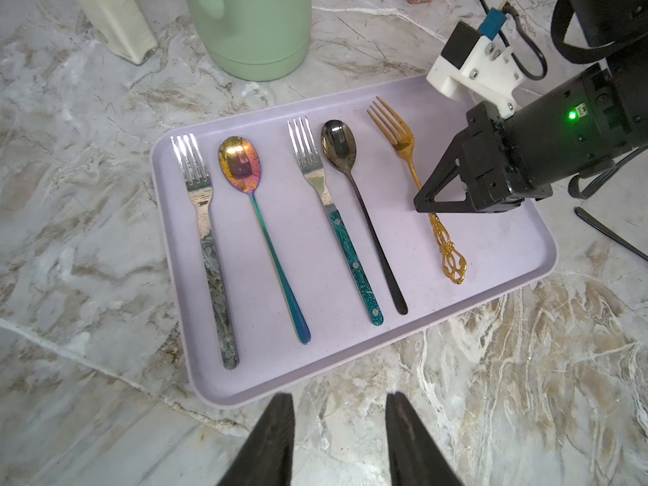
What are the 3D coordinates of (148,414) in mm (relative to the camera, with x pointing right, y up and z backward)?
(-142, -131, -231)

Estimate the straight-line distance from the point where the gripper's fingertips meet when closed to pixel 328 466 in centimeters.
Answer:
17.4

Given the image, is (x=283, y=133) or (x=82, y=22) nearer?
(x=283, y=133)

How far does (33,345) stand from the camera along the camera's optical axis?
0.806 feet

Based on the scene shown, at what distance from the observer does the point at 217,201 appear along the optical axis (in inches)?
11.38

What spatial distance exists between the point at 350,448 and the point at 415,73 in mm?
411

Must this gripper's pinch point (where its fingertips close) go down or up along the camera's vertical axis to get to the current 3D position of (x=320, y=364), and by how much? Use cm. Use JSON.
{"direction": "down", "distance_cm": 4.8}

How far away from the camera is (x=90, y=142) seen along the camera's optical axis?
1.011ft

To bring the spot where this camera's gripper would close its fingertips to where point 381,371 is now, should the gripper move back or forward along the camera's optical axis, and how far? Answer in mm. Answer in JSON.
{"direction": "forward", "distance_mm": 149}

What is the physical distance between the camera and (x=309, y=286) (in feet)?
0.865

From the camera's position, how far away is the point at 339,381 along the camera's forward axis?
9.46 inches

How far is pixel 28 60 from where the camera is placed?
0.339 m

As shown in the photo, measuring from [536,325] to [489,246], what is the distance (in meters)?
0.086

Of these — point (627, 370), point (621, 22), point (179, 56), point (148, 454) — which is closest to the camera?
point (621, 22)

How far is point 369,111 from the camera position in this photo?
13.10 inches

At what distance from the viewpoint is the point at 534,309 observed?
0.264 meters

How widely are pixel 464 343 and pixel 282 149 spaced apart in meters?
0.269

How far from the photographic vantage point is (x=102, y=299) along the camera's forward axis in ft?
0.847

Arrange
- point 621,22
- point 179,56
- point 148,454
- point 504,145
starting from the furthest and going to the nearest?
point 179,56
point 148,454
point 504,145
point 621,22

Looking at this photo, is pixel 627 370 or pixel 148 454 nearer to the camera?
pixel 148 454

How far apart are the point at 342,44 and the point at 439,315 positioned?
13.64 inches

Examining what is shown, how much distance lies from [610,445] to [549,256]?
0.556 ft

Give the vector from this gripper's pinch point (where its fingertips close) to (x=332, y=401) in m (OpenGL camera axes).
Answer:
(0.001, -0.077, -0.141)

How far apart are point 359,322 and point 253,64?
0.954 feet

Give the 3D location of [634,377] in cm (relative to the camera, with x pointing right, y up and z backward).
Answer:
(31.0, -12.6, -24.4)

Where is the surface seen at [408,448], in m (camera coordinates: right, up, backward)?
(0.022, -0.048, -0.066)
